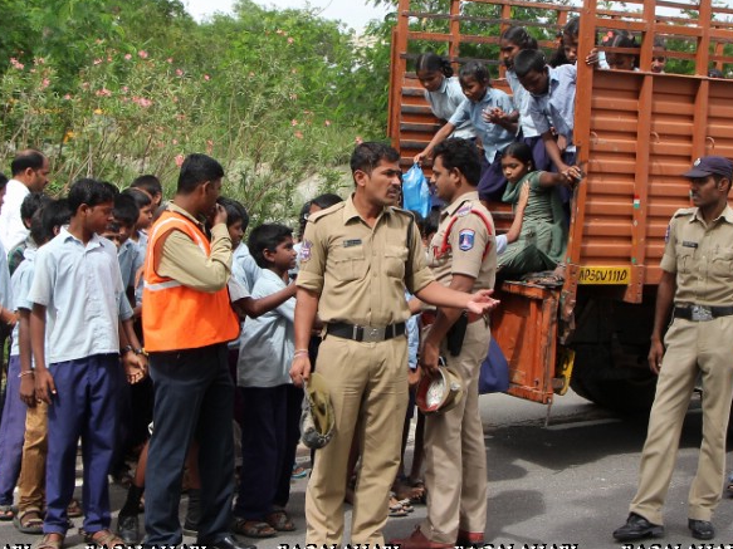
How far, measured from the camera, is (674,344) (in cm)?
559

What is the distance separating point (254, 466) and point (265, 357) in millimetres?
487

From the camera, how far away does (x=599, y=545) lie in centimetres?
551

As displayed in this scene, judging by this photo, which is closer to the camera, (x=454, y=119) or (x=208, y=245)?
(x=208, y=245)

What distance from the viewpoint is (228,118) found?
39.6ft

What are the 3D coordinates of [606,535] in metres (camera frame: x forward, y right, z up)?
(5.66, 1.08, -1.17)

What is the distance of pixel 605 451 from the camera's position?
730 centimetres

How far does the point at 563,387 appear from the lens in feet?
21.6

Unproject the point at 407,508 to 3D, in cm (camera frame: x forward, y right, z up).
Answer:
(598, 20, -110)

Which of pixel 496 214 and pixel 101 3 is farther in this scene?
pixel 101 3

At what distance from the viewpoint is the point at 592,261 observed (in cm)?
648

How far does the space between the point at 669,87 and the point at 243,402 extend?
2855 millimetres

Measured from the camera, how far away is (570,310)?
6.39 metres

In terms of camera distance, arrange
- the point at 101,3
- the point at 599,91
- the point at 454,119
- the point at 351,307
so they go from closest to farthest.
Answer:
the point at 351,307 → the point at 599,91 → the point at 454,119 → the point at 101,3

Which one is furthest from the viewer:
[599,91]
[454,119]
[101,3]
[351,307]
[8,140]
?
[101,3]

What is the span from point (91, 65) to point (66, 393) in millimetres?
7716

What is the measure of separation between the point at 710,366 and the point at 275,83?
734 centimetres

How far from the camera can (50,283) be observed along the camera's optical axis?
510 centimetres

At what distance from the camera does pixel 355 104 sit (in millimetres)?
13707

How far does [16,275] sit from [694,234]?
3.05 metres

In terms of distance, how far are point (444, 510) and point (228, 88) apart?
764 centimetres

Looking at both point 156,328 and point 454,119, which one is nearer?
point 156,328

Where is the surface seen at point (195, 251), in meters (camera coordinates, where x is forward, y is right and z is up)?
(4.77, -0.65, 0.09)
